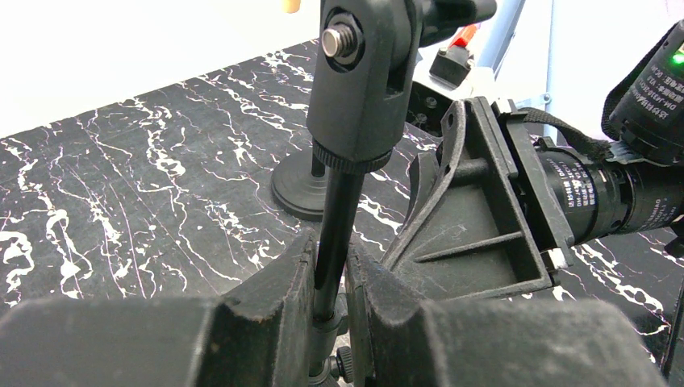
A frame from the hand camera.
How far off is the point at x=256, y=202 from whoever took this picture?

0.408 metres

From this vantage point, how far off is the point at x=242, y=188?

0.421 metres

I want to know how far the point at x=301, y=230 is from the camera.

0.387 metres

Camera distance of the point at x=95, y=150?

0.442 metres

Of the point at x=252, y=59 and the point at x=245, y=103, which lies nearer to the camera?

the point at x=245, y=103

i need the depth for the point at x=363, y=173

0.088 metres

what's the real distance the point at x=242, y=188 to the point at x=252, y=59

0.340 metres

